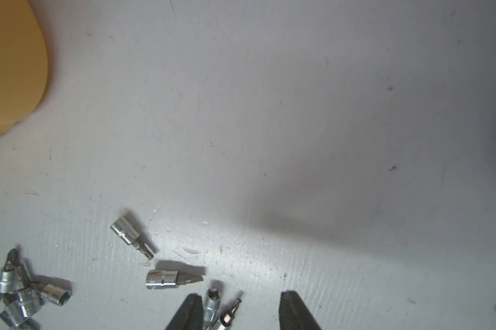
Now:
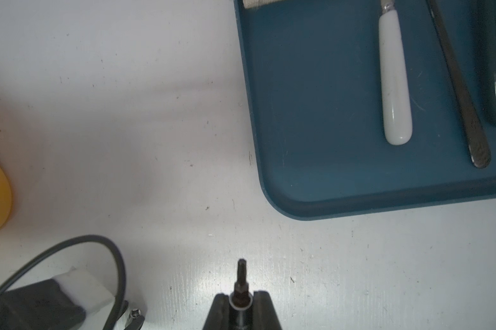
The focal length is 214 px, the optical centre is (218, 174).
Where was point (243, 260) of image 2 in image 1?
moved
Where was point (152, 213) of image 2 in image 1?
[303, 169]
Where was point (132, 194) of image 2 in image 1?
[276, 130]
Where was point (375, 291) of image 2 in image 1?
out of view
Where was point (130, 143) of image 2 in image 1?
[298, 41]
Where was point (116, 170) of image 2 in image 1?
[257, 83]
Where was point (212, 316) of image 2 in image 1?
on the gripper
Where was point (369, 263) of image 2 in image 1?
out of view
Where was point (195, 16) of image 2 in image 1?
out of view
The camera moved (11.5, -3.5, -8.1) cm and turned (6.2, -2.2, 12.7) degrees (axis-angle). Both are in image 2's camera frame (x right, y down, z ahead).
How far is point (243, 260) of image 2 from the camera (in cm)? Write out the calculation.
Same point in image 1: it moved, so can't triangulate
Depth ≈ 8.9 cm
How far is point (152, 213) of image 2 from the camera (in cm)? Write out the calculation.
Same point in image 1: (303, 169)
Lens distortion: small
Corrected for the turn = (303, 169) rotated by (-6.2, 2.2, -12.7) degrees = (312, 172)
Parallax in x = 312 - 152 = 160 px
Pixels from centre = 312 - 218 = 94 px
Depth = (focal length · move right - pixels from centre · move ahead) / parallax = (214 · 11.5 - 94 · (-8.1)) / 160 = (2461 - (-761.4)) / 160 = 3222.4 / 160 = 20.1 cm
